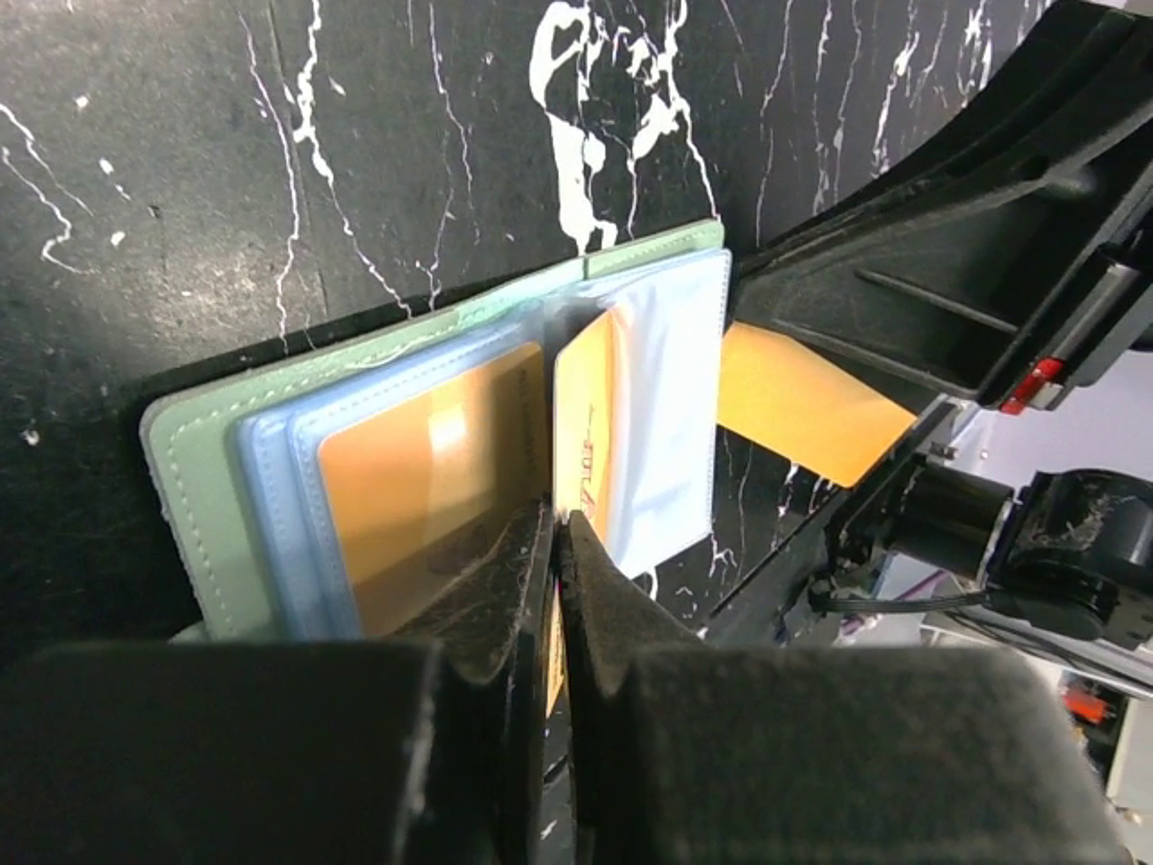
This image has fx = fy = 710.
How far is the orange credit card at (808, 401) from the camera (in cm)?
24.6
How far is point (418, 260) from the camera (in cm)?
13.3
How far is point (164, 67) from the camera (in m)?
0.09
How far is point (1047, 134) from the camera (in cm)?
17.8
